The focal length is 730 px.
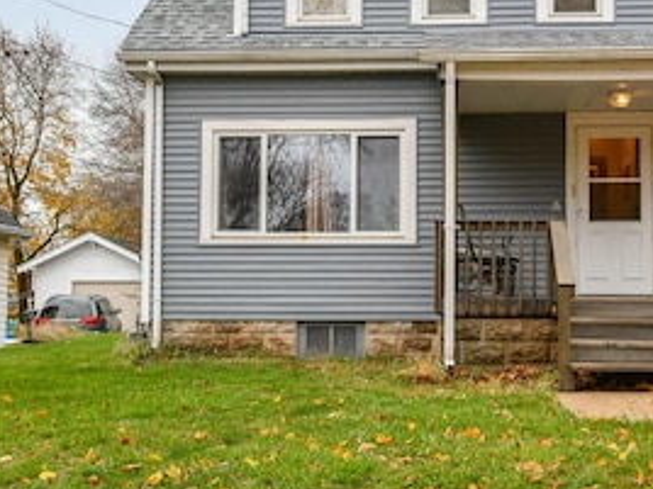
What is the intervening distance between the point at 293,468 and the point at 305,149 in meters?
5.54

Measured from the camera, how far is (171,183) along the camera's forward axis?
8.98 m

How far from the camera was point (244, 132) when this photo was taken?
888 cm

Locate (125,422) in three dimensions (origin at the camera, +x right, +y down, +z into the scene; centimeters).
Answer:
(-128, 118, 505)

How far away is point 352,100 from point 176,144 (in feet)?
6.93

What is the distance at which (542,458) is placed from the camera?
3.68 metres

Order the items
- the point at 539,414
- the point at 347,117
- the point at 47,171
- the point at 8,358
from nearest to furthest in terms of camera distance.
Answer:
the point at 539,414 → the point at 347,117 → the point at 8,358 → the point at 47,171

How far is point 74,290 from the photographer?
96.3 ft

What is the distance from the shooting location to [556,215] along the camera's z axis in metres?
8.58

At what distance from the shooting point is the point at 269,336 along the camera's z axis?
8.70 meters

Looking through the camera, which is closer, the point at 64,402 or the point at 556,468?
the point at 556,468

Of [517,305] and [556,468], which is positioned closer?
[556,468]

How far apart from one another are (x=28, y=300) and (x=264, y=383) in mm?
23876

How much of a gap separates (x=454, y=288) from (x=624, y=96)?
9.86 ft

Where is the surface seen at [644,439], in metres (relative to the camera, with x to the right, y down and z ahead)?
(1.88, 1.15, 4.05)

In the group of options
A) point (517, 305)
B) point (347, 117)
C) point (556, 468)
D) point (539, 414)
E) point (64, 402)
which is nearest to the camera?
point (556, 468)

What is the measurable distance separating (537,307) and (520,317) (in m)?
0.20

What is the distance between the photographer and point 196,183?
896 centimetres

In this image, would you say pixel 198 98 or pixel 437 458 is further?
pixel 198 98

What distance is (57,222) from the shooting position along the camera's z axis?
109 feet

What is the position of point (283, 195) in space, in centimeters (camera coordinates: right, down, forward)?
(-44, -56, 883)

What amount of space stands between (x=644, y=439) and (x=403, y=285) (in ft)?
14.8

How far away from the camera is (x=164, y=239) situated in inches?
353
